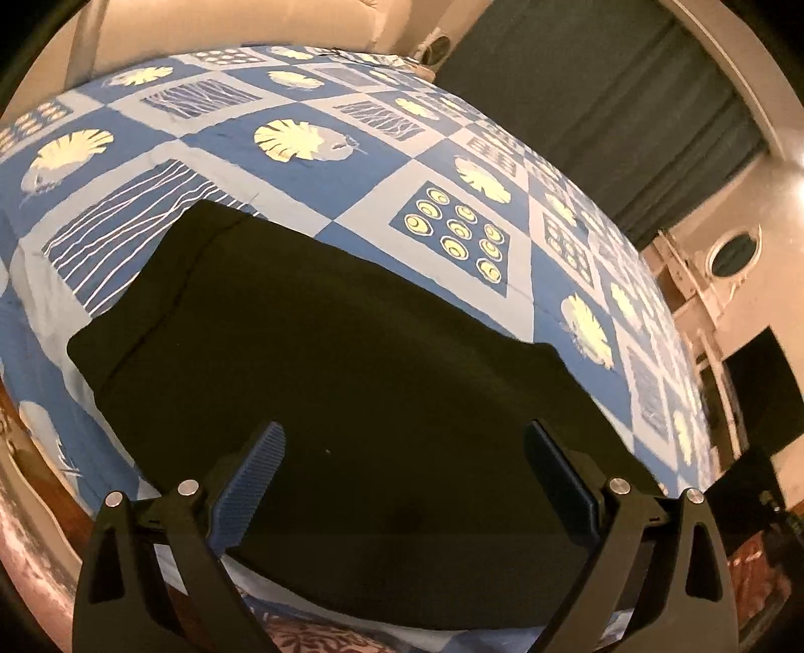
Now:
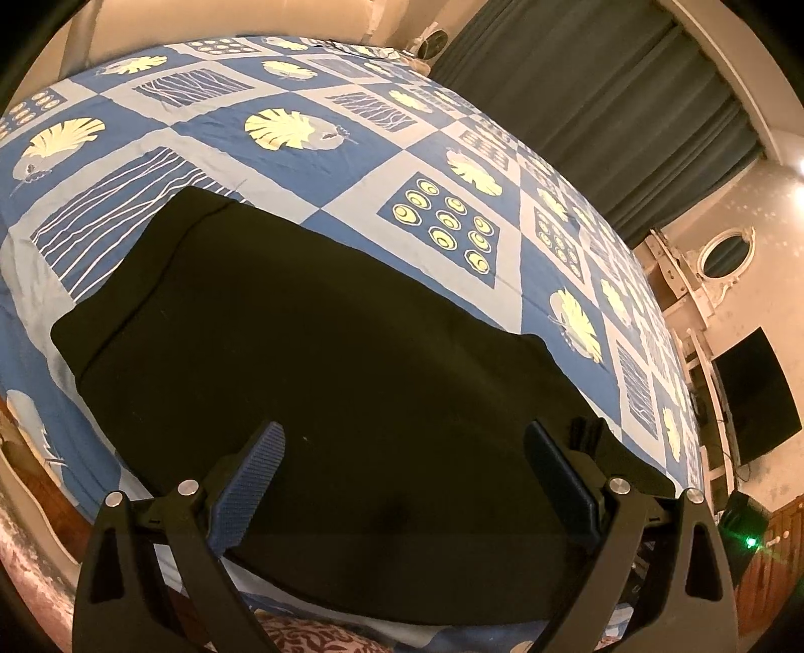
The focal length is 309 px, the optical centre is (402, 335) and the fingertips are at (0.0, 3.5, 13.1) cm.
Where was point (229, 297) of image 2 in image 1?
[245, 313]
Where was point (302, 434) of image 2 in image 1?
[322, 446]
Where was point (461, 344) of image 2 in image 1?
[476, 355]
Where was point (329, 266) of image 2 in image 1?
[344, 280]
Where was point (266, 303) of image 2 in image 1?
[283, 318]
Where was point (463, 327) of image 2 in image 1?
[477, 338]
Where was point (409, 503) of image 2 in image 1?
[421, 505]
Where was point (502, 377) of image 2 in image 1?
[516, 387]
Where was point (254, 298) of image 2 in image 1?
[271, 313]
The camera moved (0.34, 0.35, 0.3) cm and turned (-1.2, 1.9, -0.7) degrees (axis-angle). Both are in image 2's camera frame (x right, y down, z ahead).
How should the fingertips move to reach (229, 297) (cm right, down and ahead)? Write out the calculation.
Same point in image 1: (245, 313)
Lens distortion: too large to triangulate
Estimated depth ≈ 14.8 cm
Right of the camera ≈ -9.5 cm
Down from the camera ≈ -2.1 cm
Offset = (right, down, depth) − fingertips = (-9.5, -2.1, 14.8) − (0.0, 3.5, 13.1) = (-9.5, -5.6, 1.7) cm
Between the fingers? no
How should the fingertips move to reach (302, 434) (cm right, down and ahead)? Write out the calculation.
Same point in image 1: (322, 446)
Lens distortion: small
With the camera's turn undone = (322, 446) rotated by (1.2, -1.9, 0.7) degrees = (310, 439)
Disparity in x = 310 − 302 = 8 px, too small to triangulate
Estimated depth ≈ 13.8 cm
Right of the camera ≈ -4.8 cm
Down from the camera ≈ 4.8 cm
Offset = (right, down, depth) − fingertips = (-4.8, 4.8, 13.8) − (0.0, 3.5, 13.1) = (-4.8, 1.3, 0.7) cm
Between the fingers? maybe
